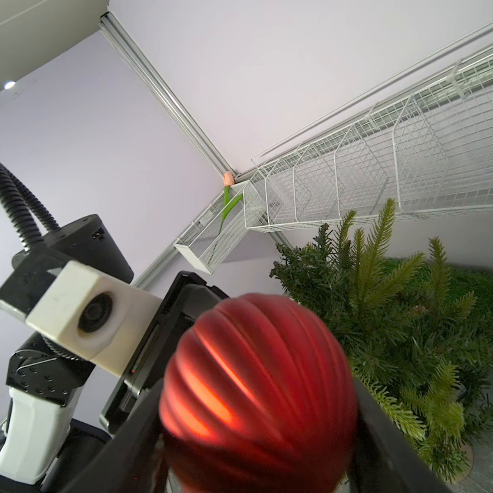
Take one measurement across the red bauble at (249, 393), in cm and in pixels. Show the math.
Actual size ≈ 5.2 cm
Edges: (162, 393), (354, 393)
Apparent size = 354 − 162 = 192 px
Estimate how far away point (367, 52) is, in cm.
39.6
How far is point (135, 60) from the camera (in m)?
0.800
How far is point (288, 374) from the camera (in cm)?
6.9
